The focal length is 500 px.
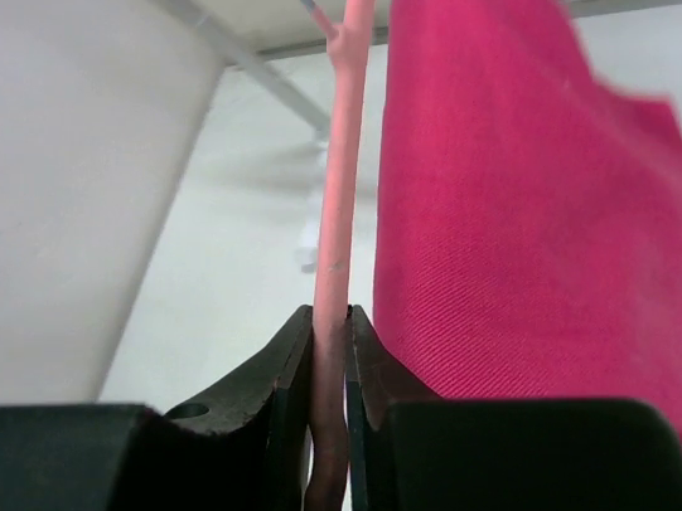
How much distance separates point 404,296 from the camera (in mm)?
165

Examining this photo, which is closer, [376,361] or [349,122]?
[376,361]

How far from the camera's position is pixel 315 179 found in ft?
2.292

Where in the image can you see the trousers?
(511,196)

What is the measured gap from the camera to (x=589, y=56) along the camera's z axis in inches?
19.74

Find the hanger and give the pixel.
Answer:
(346, 134)

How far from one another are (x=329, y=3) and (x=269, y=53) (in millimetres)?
195

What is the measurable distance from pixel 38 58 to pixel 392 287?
31.16 inches

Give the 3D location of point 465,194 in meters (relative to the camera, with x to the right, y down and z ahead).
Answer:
(0.046, -0.022, 0.181)

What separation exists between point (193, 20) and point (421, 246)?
417 millimetres

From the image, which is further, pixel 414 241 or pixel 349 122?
pixel 414 241

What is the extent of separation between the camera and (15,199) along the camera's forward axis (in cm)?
74.4

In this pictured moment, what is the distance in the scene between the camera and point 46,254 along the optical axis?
0.788 metres

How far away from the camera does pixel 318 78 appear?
0.767 metres

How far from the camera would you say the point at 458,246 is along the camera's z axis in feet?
0.568

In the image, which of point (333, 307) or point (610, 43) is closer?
point (333, 307)

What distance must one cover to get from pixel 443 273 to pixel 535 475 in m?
0.140

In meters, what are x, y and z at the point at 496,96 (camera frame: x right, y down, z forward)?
(0.063, -0.065, 0.201)

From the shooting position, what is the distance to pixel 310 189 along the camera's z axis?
2.296 ft
